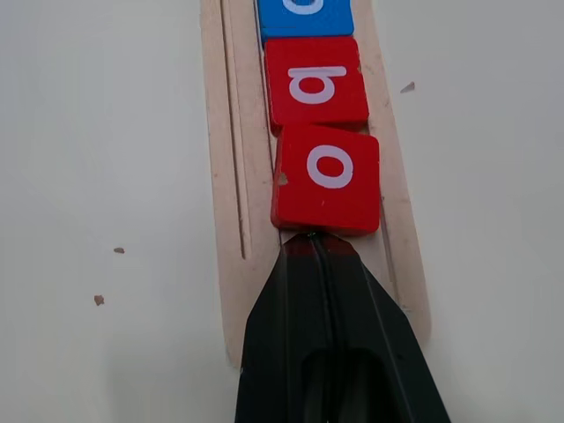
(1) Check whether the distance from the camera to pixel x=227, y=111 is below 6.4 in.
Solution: yes
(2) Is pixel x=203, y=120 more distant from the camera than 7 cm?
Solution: yes
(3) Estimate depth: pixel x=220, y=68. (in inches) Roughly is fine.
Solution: The z-distance from the camera to pixel x=220, y=68 is 4 in.
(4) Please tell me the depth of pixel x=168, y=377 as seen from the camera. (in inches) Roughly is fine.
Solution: The depth of pixel x=168, y=377 is 4 in.
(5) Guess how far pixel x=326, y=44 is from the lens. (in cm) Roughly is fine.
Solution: The z-distance from the camera to pixel x=326, y=44 is 11 cm.
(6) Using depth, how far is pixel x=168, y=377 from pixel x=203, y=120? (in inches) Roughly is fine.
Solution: A straight line from pixel x=168, y=377 to pixel x=203, y=120 would be 3 in long.
